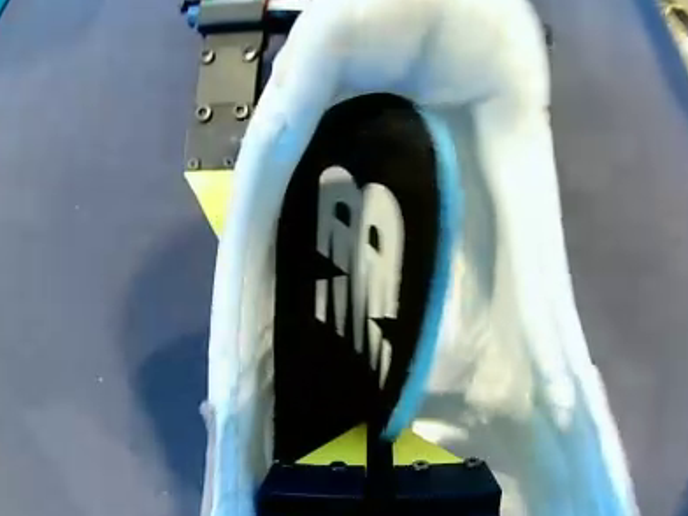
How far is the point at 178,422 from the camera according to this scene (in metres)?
0.147

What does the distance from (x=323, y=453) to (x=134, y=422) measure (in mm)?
112

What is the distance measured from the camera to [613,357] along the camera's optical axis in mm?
167

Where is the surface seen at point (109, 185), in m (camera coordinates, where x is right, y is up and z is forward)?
(-0.117, 0.037, 0.155)

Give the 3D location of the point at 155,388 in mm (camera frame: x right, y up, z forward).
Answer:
(-88, -58, 147)

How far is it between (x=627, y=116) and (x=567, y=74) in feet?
0.181

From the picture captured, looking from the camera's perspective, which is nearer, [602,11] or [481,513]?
[481,513]

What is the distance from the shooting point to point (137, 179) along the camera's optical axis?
15.7 cm

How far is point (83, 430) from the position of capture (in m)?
0.140

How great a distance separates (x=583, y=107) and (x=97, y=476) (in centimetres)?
35.1

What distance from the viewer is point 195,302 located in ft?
0.504

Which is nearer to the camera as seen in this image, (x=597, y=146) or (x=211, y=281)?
(x=211, y=281)

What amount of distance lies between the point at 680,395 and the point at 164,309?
329 millimetres

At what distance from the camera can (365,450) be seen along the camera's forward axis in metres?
0.094

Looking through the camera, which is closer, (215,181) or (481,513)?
(481,513)

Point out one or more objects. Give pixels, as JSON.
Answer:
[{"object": "insole", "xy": [351, 257]}]

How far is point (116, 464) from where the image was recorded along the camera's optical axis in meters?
0.140

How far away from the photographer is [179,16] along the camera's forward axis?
0.168 metres
